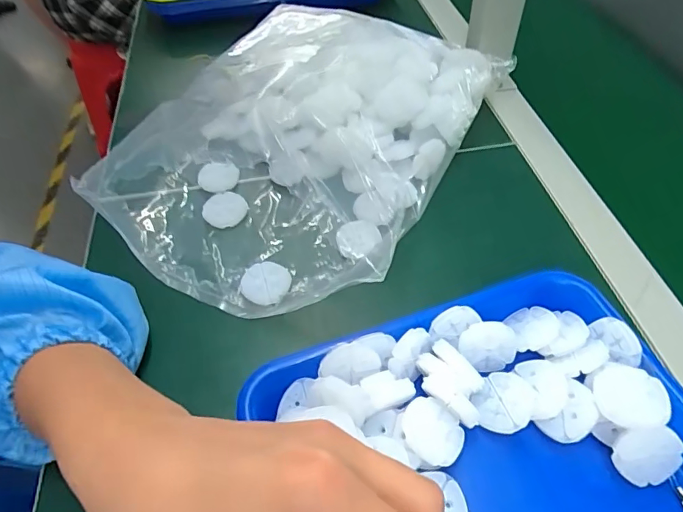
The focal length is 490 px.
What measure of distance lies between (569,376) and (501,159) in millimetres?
234

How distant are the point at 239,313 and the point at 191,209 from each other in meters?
0.13

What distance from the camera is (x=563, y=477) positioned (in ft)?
0.89

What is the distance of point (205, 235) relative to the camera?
411 millimetres

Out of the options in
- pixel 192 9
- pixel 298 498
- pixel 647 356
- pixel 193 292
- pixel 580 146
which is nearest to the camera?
pixel 298 498

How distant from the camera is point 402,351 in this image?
0.30m

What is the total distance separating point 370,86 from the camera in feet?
1.55

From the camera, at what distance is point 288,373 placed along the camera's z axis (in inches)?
11.82

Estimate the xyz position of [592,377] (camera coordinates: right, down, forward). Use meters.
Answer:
(0.146, 0.070, 0.284)

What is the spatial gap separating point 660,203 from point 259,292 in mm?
525

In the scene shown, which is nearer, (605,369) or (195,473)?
(195,473)

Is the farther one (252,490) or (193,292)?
(193,292)

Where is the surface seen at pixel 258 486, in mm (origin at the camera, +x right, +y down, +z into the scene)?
(-30, 83, 177)

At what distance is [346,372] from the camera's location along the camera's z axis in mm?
289

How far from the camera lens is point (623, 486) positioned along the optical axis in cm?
26.9

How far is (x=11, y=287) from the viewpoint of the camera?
27.9 centimetres

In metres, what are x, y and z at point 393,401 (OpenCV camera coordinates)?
(0.030, 0.083, 0.279)

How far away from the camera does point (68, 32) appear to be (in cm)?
115.4

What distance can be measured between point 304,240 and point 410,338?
0.14 m

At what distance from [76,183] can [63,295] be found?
0.426 ft

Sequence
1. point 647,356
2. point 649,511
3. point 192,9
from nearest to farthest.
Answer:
point 649,511, point 647,356, point 192,9

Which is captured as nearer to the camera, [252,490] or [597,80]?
[252,490]

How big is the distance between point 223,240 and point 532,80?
372mm
